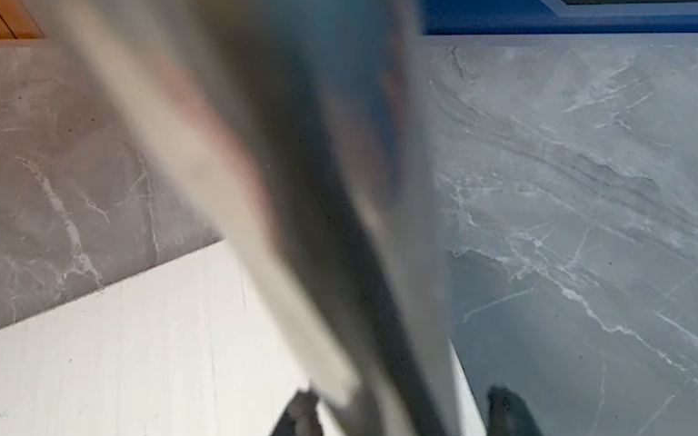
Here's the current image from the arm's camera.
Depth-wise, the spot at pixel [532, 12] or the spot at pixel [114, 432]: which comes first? The spot at pixel [114, 432].
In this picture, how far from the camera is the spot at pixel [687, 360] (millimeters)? 308 millimetres.
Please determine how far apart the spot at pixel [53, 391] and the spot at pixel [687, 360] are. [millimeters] 339 millimetres.
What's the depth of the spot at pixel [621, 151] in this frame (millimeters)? 378 millimetres.
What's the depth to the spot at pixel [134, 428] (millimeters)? 362 millimetres.
